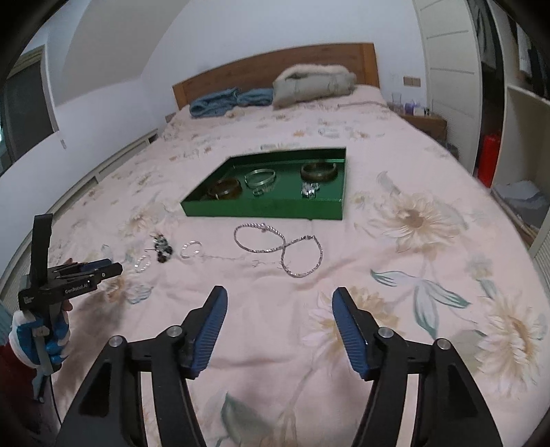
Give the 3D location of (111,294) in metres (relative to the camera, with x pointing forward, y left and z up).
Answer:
(0.264, 0.285, -0.102)

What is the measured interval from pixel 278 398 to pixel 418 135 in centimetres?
76.6

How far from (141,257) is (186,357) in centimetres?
34.1

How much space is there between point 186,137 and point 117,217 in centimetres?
97.1

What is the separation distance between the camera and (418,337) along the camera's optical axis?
0.146 m

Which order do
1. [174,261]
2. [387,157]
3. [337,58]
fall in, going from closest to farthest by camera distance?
[174,261] → [387,157] → [337,58]

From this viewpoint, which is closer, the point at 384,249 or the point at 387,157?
the point at 384,249

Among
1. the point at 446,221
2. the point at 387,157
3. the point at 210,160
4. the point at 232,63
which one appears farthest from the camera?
the point at 232,63

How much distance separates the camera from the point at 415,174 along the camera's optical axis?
0.346m

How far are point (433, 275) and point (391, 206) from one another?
0.133 metres

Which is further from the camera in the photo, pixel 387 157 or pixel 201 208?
pixel 387 157

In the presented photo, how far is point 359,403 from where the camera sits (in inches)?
4.79

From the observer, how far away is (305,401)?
13.6 centimetres

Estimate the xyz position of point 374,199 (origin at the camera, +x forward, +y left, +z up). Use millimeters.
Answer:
(309, -151, 55)

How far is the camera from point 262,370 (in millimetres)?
165

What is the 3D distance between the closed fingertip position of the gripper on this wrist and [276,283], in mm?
111

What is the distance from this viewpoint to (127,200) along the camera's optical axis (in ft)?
1.905

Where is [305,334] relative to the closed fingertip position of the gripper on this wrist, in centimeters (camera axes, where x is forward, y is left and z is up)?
(5.5, -2.4, -5.8)

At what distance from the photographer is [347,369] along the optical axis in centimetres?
14.8

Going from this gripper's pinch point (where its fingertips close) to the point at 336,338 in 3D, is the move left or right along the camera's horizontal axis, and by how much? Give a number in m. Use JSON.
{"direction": "right", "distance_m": 0.051}

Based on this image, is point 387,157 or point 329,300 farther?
point 387,157

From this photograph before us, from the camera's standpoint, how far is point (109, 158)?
1423 millimetres

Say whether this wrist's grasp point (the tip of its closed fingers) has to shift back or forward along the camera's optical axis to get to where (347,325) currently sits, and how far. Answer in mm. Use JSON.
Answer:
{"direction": "back", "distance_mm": 44}

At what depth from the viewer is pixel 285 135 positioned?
67.6 centimetres

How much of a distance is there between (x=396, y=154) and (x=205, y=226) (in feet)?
1.496

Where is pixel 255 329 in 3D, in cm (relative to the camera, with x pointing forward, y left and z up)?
(20.0, 2.4, -9.6)

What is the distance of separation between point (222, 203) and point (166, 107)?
223.7cm
